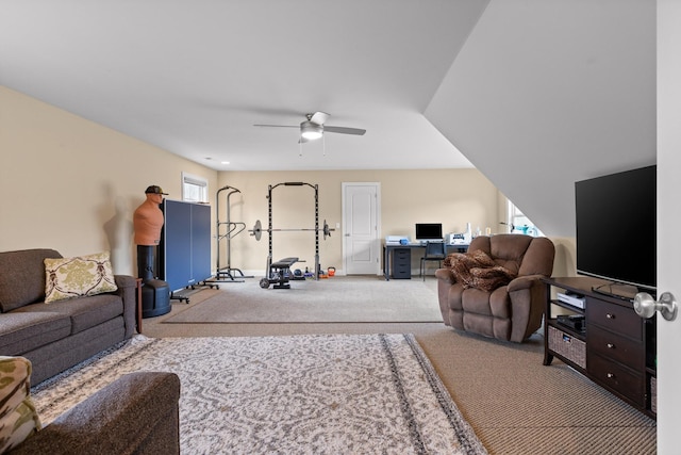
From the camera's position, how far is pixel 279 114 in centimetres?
370

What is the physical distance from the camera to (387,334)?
3.45 metres

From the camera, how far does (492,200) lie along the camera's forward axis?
289 inches

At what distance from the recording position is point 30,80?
2.84 m

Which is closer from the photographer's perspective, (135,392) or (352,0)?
(135,392)

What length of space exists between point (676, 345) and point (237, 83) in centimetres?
308

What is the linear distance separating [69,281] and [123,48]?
1.98 meters

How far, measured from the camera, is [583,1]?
1.47m

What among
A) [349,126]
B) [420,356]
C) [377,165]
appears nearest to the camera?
[420,356]

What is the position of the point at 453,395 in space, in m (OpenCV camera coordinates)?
(0.75, 1.11, 2.25)

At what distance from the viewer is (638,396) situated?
187 centimetres

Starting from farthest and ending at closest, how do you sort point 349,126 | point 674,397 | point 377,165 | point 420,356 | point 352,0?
1. point 377,165
2. point 349,126
3. point 420,356
4. point 352,0
5. point 674,397

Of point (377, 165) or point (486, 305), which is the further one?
point (377, 165)

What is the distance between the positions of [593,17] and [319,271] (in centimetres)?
593

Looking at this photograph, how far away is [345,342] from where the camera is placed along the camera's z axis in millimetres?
3168

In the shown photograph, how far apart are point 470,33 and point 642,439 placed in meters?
2.46

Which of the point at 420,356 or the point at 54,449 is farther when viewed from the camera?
the point at 420,356

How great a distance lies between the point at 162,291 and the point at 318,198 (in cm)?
401

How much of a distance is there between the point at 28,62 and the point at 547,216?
461 centimetres

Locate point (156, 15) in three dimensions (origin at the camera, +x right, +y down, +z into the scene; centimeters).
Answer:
(-105, -122, 196)

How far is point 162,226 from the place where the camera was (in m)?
4.77

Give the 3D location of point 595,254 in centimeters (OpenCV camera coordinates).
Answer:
(181, 19, 242)

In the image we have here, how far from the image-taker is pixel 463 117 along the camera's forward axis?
3113 mm
